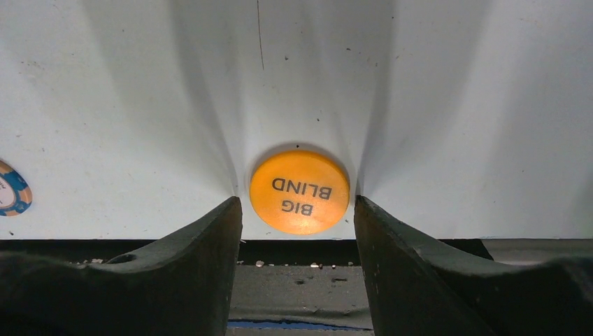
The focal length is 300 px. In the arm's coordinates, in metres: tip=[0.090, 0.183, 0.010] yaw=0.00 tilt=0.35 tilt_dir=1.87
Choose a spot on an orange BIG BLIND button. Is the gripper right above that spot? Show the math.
Orange BIG BLIND button: pixel (299, 190)
Where the gripper would land: (297, 203)
Error right in the image ~ 0.001 m
Error up in the image ~ 0.012 m
Image right, in the arm's axes = (cos(yaw), sin(yaw)) = (cos(0.00), sin(0.00)) = (1.000, 0.000)
Image up, in the arm's axes = (-sin(yaw), cos(yaw)) = (0.000, 1.000)
Move = error right * image right + error up * image up = 0.001 * (1.000, 0.000) + 0.012 * (0.000, 1.000) = (0.001, 0.012) m
New position = tip + move = (0.090, 0.183) + (0.001, 0.012) = (0.091, 0.195) m
Distance to move = sqrt(0.001**2 + 0.012**2) = 0.012 m
Lined up (within 0.02 m)? 0.012 < 0.02, so yes
